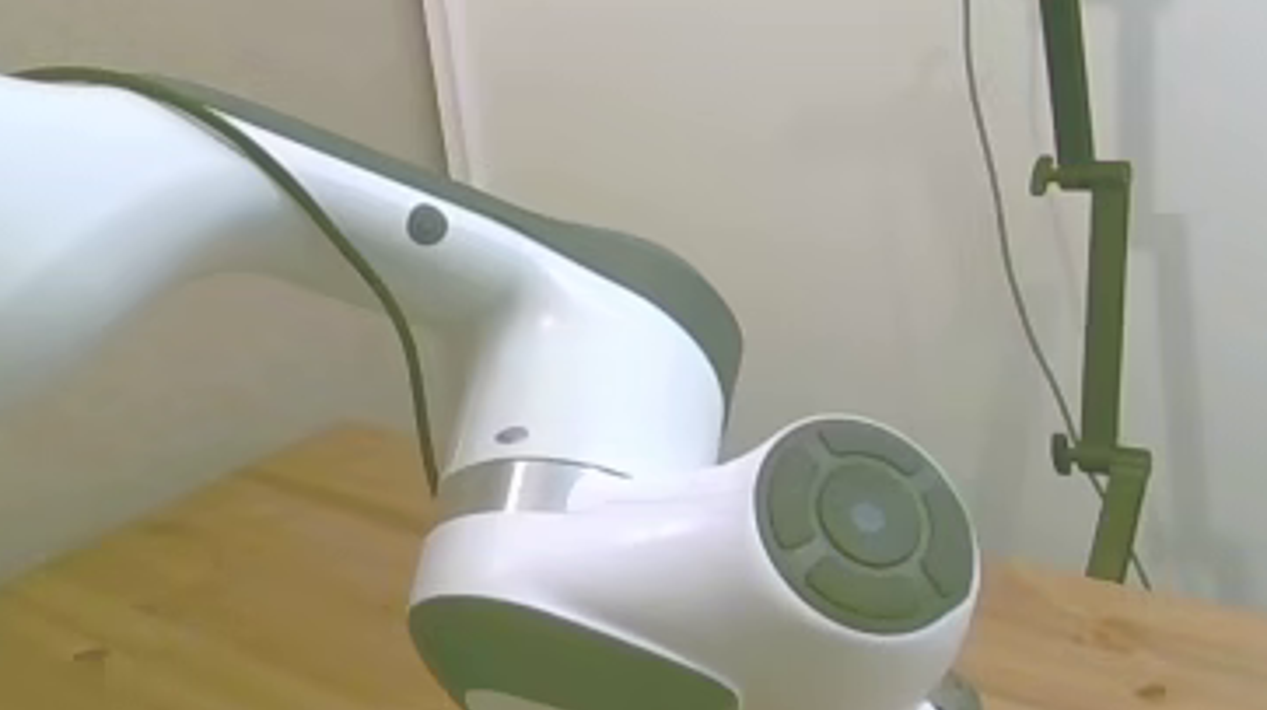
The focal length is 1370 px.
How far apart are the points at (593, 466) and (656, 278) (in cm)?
8.1
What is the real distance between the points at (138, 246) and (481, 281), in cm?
13.0
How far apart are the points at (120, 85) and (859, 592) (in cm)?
26.8
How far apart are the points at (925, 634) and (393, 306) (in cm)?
21.1
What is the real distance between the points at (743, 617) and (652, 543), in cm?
3.4
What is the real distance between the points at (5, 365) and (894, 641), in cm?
25.6
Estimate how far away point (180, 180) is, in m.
0.400
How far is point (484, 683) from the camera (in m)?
0.421
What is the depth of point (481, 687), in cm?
42.3
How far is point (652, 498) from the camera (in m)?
0.418
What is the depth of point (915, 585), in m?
0.390
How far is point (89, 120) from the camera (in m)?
0.389
